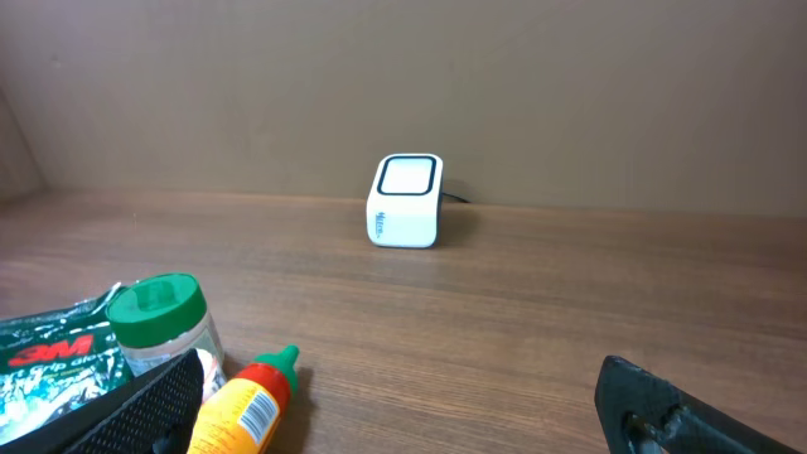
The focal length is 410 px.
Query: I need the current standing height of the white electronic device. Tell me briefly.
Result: It stands 8.6 centimetres high.
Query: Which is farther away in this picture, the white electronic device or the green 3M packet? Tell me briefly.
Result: The white electronic device is farther.
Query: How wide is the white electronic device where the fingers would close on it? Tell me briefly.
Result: 9.2 centimetres or so.
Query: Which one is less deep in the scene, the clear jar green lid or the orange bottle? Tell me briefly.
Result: The orange bottle is in front.
